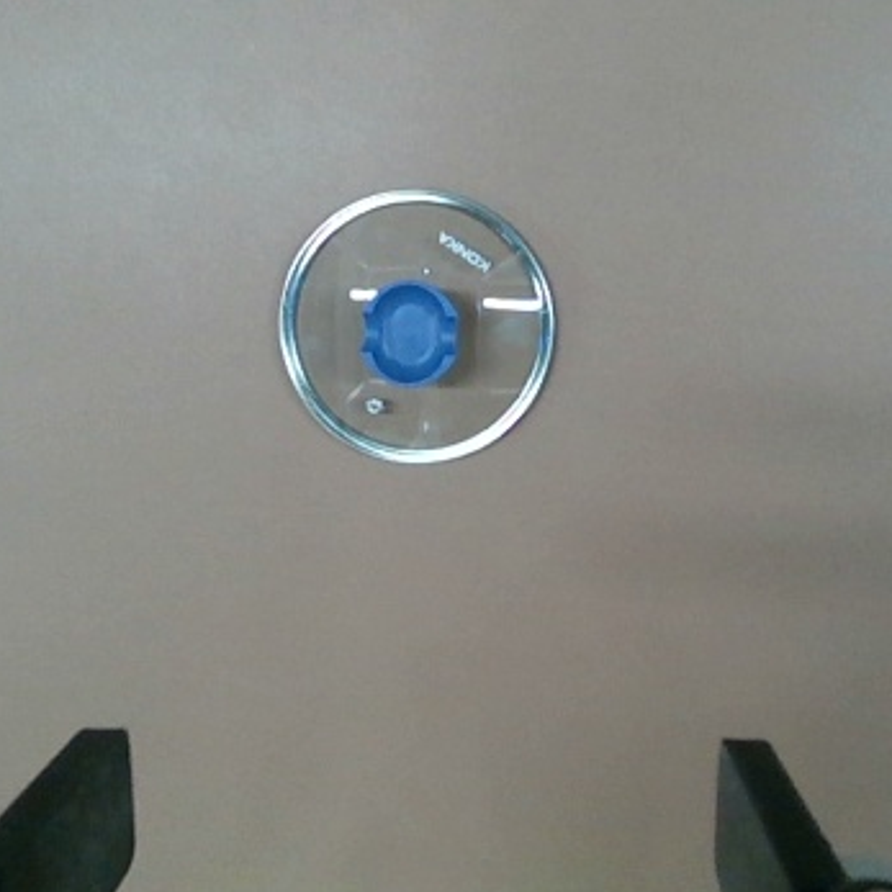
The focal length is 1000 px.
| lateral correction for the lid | 3.0 centimeters to the left |
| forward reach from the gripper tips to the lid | 42.2 centimeters |
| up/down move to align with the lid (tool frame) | 7.7 centimeters up |
